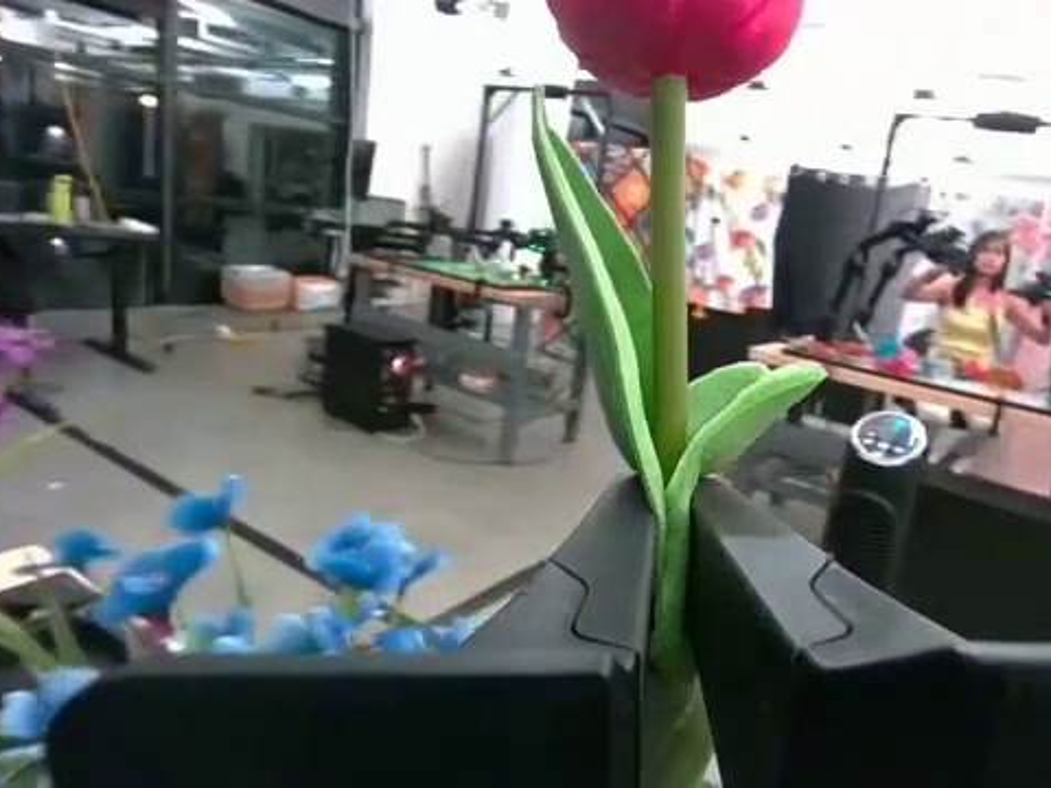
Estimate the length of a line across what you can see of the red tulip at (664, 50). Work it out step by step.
Real size ~ 3.1 cm
Opposite edges: (572, 50), (784, 50)
Size in the image = 784 - 572 = 212 px
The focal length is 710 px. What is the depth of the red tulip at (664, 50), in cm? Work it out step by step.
Distance = focal length * real size / size in the image = 710 * 3.1 / 212 = 10.4 cm
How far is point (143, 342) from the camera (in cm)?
438.2
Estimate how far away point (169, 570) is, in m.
0.224
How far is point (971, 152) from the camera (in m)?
3.039
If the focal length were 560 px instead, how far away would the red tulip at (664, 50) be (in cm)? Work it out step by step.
Distance = focal length * real size / size in the image = 560 * 3.1 / 212 = 8.2 cm
